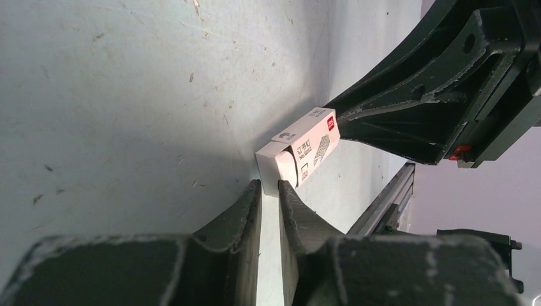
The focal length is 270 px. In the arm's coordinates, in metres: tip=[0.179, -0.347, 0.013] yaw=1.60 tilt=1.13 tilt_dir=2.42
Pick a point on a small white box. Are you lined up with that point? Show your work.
Small white box: at (291, 155)
Going straight down, the gripper lands at: (256, 184)
Offset right in the image ≈ 0.010 m
Offset up in the image ≈ 0.016 m
Image right, in the arm's axes = (cos(yaw), sin(yaw)) = (cos(1.60), sin(1.60)) = (-0.029, 1.000)
Image up, in the arm's axes = (-sin(yaw), cos(yaw)) = (-1.000, -0.029)
Move = offset right · image right + offset up · image up = 0.010 · (-0.029, 1.000) + 0.016 · (-1.000, -0.029) = (-0.016, 0.010) m
Target = tip + move = (0.179, -0.347) + (-0.016, 0.010) = (0.163, -0.337) m
Length of the move = √((-0.016)² + 0.010²) = 0.019 m
Lined up (within 0.02 m)? 0.019 < 0.02, so yes
